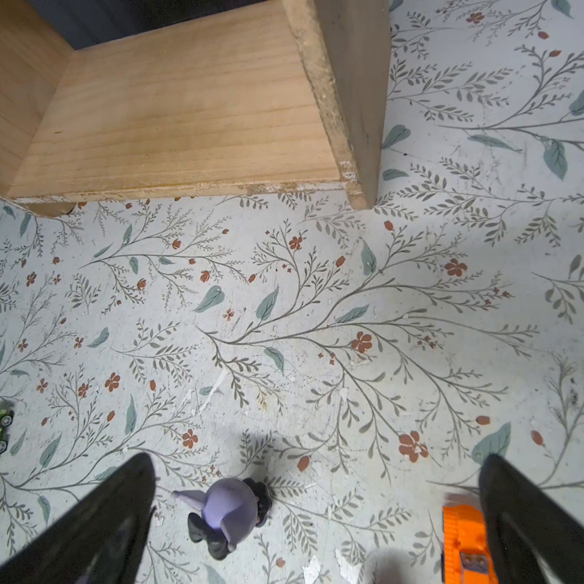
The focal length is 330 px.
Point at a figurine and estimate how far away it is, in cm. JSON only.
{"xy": [235, 503], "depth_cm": 20.3}
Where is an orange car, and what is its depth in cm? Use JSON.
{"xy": [468, 564], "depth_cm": 17.2}
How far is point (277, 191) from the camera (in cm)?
25.8
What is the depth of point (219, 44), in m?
0.32
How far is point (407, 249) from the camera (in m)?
0.27
